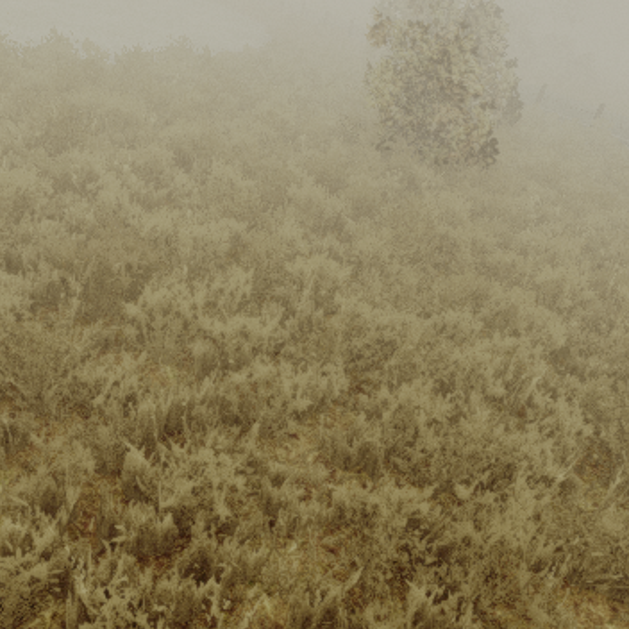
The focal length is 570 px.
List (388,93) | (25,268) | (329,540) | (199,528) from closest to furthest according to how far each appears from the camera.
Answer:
(199,528), (329,540), (25,268), (388,93)

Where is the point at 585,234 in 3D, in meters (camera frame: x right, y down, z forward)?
(4.12, -1.21, 8.67)

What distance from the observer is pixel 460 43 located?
9.45 metres

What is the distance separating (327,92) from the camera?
13.2 metres

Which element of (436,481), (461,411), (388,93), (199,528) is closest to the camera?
(199,528)

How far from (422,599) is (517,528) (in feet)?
2.16

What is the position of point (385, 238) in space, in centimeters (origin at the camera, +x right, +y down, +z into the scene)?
(78, -84, 628)

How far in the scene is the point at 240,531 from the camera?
3.13 m

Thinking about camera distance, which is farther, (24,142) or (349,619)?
(24,142)

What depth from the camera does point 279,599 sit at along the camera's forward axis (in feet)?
10.2

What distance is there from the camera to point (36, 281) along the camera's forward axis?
187 inches

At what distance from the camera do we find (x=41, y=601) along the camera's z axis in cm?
261

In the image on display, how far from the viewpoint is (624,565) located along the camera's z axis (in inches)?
138

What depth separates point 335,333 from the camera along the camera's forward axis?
4.55 meters

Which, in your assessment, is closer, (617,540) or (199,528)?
(199,528)

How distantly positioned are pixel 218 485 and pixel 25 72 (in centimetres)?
906

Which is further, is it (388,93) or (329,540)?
(388,93)

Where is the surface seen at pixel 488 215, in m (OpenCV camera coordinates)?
(2.63, -1.50, 8.61)

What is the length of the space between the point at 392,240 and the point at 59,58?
8.77 meters

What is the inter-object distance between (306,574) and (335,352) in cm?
172

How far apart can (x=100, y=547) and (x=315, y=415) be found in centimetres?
183

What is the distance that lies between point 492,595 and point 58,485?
8.52 feet

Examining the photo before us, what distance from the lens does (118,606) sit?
249 centimetres
